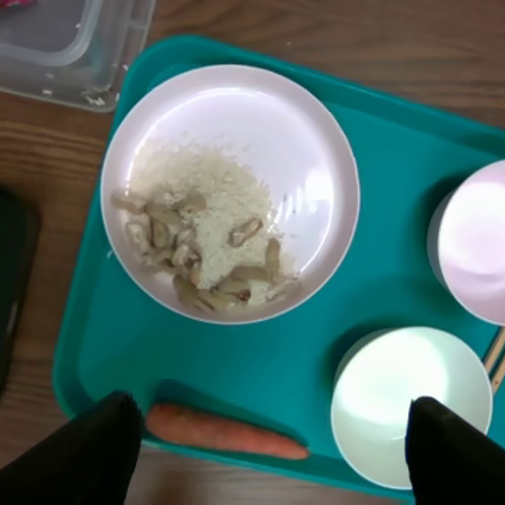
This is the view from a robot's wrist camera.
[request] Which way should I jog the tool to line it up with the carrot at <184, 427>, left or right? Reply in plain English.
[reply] To grasp the carrot, the jaws have to slide left.
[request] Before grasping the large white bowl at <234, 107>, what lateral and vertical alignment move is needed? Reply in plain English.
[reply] To line the gripper up with the large white bowl at <234, 107>, it should move 30 millimeters left and 21 millimeters up.
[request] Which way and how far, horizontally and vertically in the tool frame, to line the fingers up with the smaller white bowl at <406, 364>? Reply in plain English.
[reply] The in-plane displacement from the gripper axis to the smaller white bowl at <406, 364> amounts to 104 millimeters right and 164 millimeters down.
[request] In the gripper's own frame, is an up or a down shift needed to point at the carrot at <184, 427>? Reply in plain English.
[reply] To aim directly at the carrot at <184, 427>, the end effector must shift, in its own frame, down.
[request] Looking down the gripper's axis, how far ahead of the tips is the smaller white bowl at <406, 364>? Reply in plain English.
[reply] The gripper's remaining advance to be level with the smaller white bowl at <406, 364> is 214 millimeters.
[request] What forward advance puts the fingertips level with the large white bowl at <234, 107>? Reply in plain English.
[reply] Counting only the direction the gripper points, the large white bowl at <234, 107> is ahead of the jaw tips by 280 millimeters.
